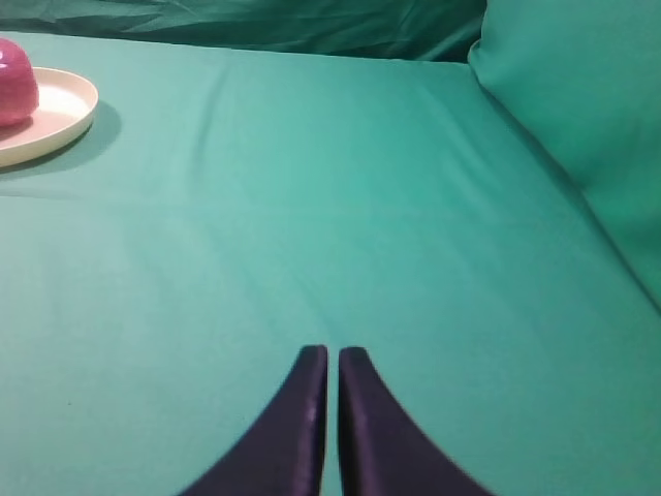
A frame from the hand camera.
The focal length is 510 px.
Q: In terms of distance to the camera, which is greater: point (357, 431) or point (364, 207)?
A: It would be point (364, 207).
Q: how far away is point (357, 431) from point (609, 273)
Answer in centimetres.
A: Around 35.1 cm, point to point.
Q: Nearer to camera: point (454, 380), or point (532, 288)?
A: Point (454, 380) is the nearer one.
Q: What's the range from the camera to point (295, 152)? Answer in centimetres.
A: Around 47.4 cm.
